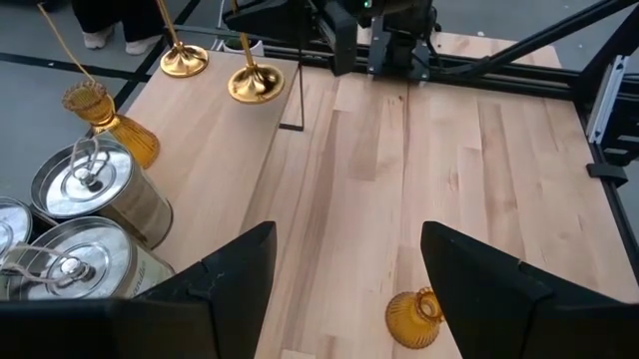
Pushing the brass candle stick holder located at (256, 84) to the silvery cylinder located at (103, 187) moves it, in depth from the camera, closer
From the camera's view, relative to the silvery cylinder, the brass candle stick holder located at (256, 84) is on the right.
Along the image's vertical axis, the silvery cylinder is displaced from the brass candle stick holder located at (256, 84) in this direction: down.
